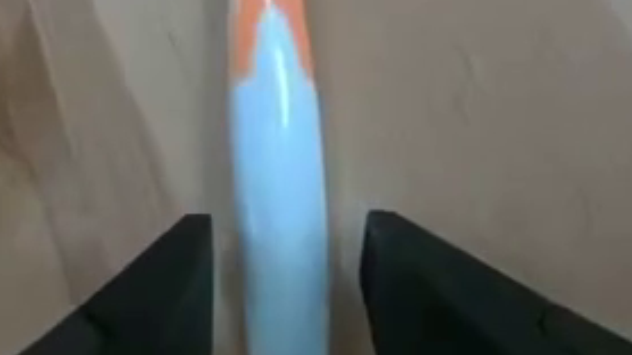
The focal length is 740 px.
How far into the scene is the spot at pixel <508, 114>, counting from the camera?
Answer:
Close to 0.117 m.
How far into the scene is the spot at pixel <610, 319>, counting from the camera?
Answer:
Close to 0.110 m.
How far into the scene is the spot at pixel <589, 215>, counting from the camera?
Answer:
Close to 0.113 m.
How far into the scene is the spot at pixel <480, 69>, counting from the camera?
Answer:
Close to 0.119 m.
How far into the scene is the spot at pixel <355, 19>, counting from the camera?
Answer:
Close to 0.124 m.
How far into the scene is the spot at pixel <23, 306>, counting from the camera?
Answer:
Close to 0.130 m.
